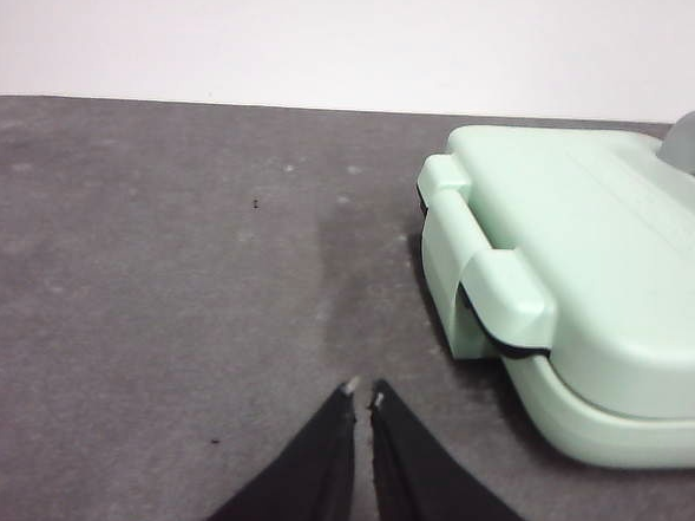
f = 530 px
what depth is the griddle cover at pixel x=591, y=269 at In this image, the depth of the griddle cover at pixel x=591, y=269 is roughly 231 millimetres.
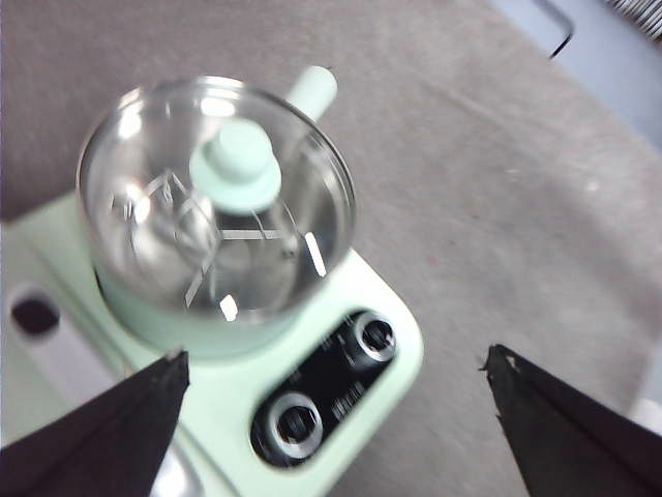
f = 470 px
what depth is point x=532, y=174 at In this image, the depth of point x=532, y=174 is roughly 595 millimetres.
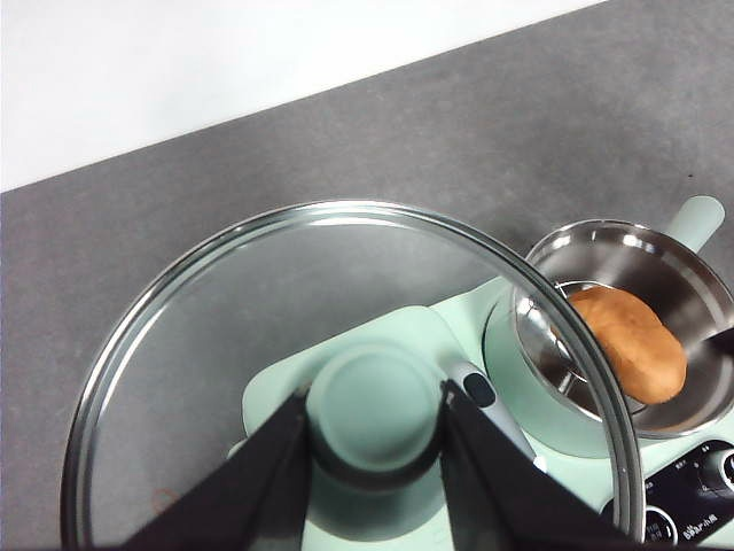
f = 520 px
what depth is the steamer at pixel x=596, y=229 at In this image, the depth of the steamer at pixel x=596, y=229 is roughly 388 millimetres.
